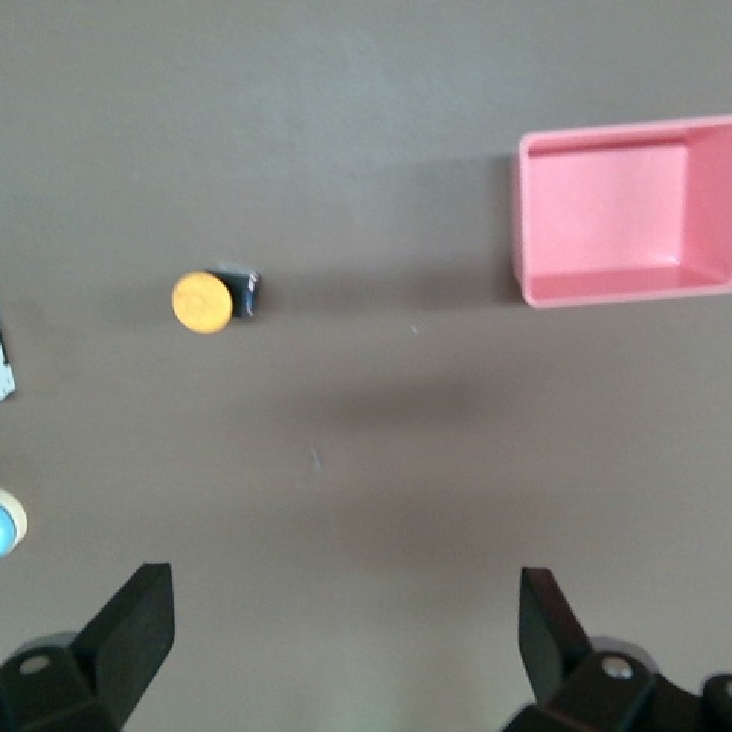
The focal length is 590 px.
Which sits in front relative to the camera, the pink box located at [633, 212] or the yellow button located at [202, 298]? That would be the yellow button.
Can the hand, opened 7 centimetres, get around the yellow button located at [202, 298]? yes
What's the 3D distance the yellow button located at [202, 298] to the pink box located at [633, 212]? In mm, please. roughly 318 millimetres
